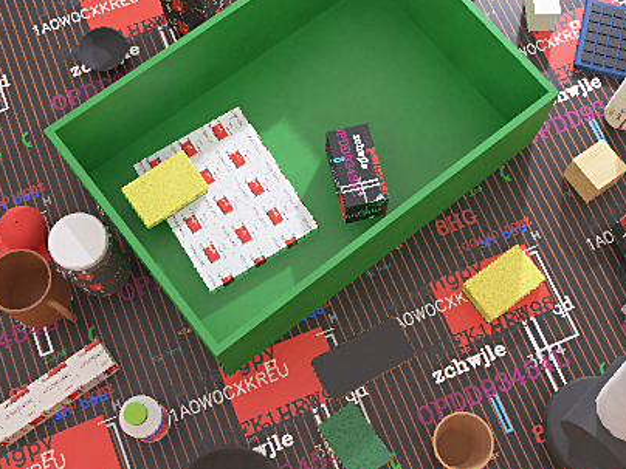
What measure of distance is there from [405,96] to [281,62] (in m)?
0.21

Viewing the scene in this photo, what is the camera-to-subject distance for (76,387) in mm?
1250

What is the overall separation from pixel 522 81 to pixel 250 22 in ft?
1.36

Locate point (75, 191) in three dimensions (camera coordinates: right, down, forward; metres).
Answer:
(-0.368, -0.067, 1.383)

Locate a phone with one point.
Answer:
[363, 358]

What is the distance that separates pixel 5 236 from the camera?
130.3 centimetres

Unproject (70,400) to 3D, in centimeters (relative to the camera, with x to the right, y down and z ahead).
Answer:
(-34.5, 23.6, 127.0)

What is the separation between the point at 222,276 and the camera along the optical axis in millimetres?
1314

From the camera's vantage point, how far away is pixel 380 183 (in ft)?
4.26

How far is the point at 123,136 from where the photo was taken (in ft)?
4.49

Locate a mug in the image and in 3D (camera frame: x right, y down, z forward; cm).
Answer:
(27,287), at (-42.6, 7.8, 133.2)

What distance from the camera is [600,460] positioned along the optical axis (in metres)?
1.13

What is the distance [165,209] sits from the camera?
131.6 cm

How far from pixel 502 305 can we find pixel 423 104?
355mm

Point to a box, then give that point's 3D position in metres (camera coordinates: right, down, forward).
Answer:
(357, 174), at (0.065, -0.089, 1.304)

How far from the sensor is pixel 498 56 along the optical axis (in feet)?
4.27
